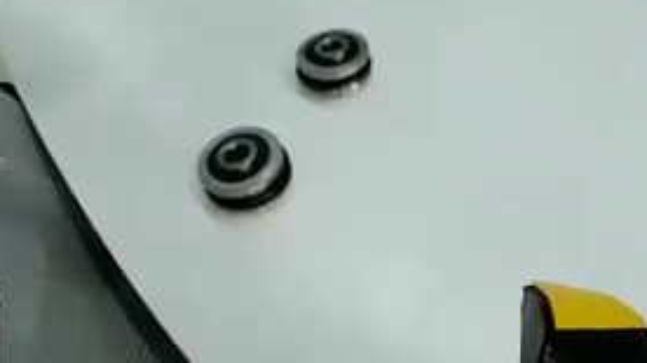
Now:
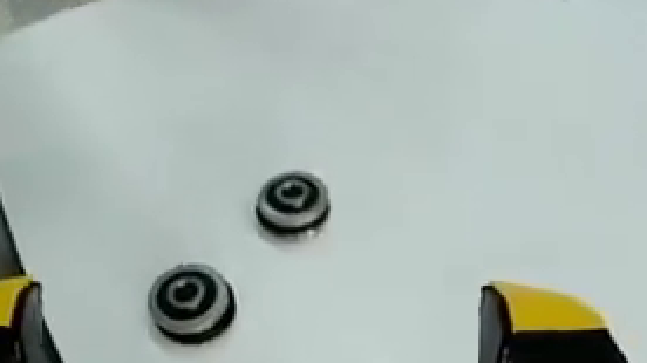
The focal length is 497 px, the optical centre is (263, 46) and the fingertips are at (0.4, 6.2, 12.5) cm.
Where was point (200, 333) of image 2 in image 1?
[253, 197]
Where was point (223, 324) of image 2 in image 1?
[278, 186]
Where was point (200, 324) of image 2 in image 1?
[253, 186]
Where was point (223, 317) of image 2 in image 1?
[277, 178]
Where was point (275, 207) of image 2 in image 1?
[315, 62]
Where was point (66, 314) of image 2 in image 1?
[108, 202]
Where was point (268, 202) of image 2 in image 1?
[308, 59]
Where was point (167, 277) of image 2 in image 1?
[216, 142]
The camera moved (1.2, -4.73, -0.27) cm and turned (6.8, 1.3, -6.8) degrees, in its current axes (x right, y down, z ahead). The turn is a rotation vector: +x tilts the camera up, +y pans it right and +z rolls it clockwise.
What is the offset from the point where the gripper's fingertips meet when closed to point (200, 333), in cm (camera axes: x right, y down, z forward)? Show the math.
Same point in image 1: (253, 197)
Lens distortion: too large to triangulate
Depth ~ 21.1 cm
Right of the camera ~ -3.1 cm
Down from the camera ~ 13.9 cm
From the fingertips = (right, down, depth) - fingertips = (-3.1, 13.9, 21.1) - (0.4, 6.2, 12.5) = (-3.5, 7.7, 8.6) cm
Between the fingers? no
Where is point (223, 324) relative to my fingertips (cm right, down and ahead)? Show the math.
Same point in image 1: (278, 186)
Lens distortion: too large to triangulate
Depth ~ 21.8 cm
Right of the camera ~ -2.0 cm
Down from the camera ~ 13.8 cm
From the fingertips = (right, down, depth) - fingertips = (-2.0, 13.8, 21.8) - (0.4, 6.2, 12.5) = (-2.4, 7.6, 9.3) cm
Between the fingers? no
